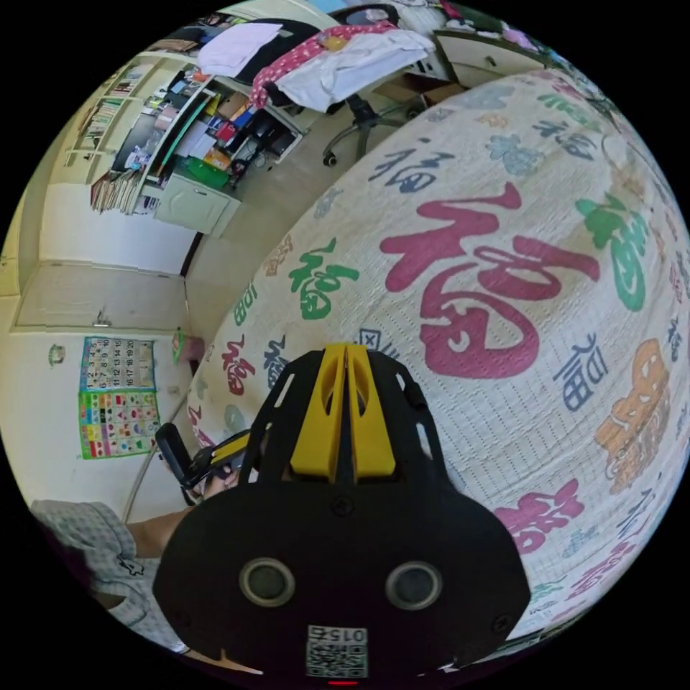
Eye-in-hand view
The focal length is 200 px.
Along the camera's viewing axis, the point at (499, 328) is 15.0 centimetres out.
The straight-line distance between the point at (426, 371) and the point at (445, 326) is 4.6 centimetres.
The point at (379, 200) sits 21.4 centimetres from the camera.
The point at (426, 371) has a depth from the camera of 18.6 centimetres.
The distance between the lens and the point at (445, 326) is 17.6 centimetres.
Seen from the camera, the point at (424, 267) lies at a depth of 18.7 centimetres.
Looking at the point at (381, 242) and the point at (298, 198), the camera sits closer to the point at (381, 242).
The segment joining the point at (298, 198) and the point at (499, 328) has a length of 120.8 centimetres.
